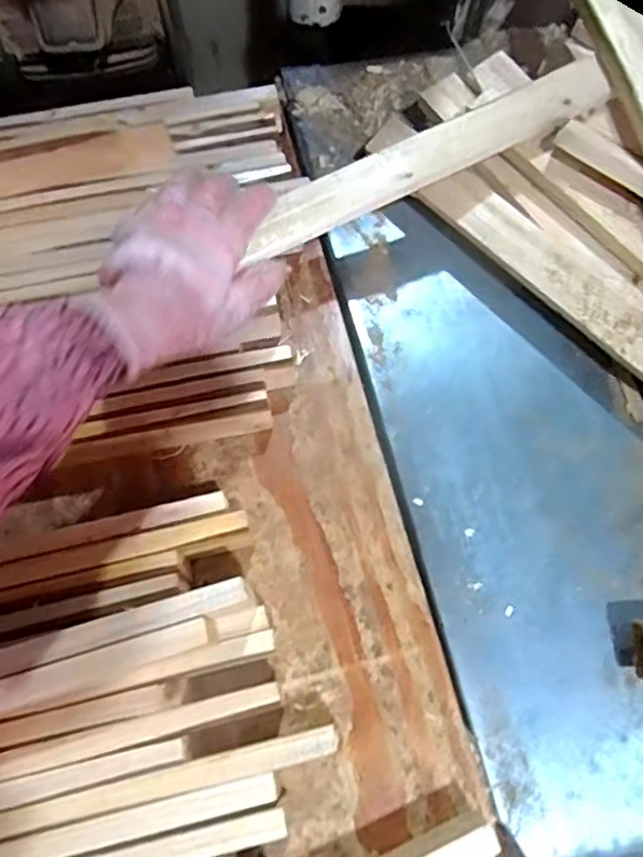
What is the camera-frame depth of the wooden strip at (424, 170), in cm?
49.1
